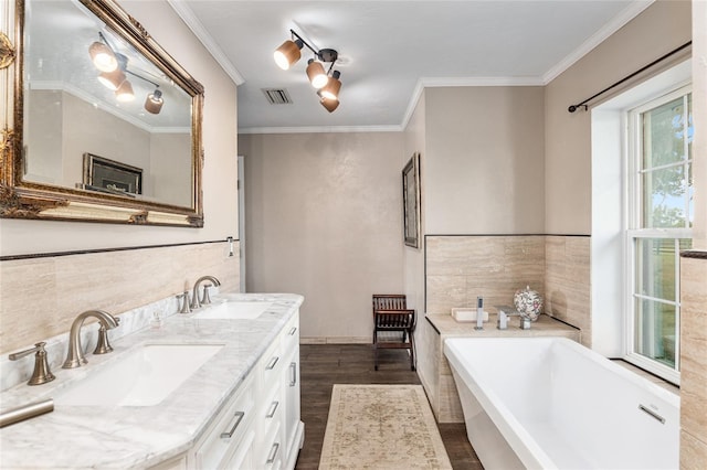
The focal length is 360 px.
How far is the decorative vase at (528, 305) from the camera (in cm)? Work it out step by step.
Edge pixels: (528, 285), (528, 318)
True size ≈ 24.2 cm
Apparent size = 318 − 285 = 33 px
Depth = focal length × true size / apparent size = 360 × 24.2 / 33 = 264.0 cm
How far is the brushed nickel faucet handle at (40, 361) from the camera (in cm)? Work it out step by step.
Edge pixels: (26, 349), (40, 385)
True size ≈ 10.5 cm
Apparent size = √((40 − 26)² + (385 − 349)²) = 39 px
Depth = focal length × true size / apparent size = 360 × 10.5 / 39 = 96.9 cm
